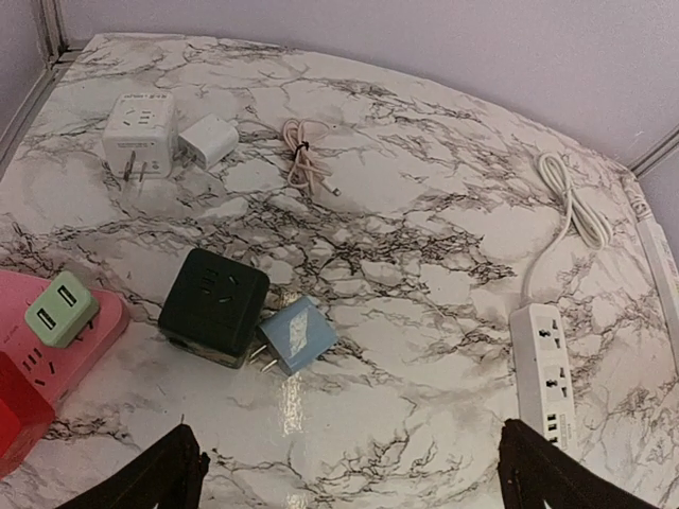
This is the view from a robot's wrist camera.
The camera sees the light blue plug at (298, 334) at a depth of 24.2 centimetres.
Depth comparison of the small white charger at (208, 140) and the black cube adapter at (213, 302): the farther is the small white charger.
The green cube at (64, 308) lies at roughly 15.2 centimetres from the camera.
Depth comparison of the white cube adapter at (139, 133) and the point at (131, 422): the farther is the white cube adapter at (139, 133).
Measured from the camera, the farther of the point at (506, 206) and the point at (492, 439) is the point at (506, 206).
The Euclidean distance from the light blue plug at (298, 334) to the green cube at (64, 308) measures 15.2 centimetres.
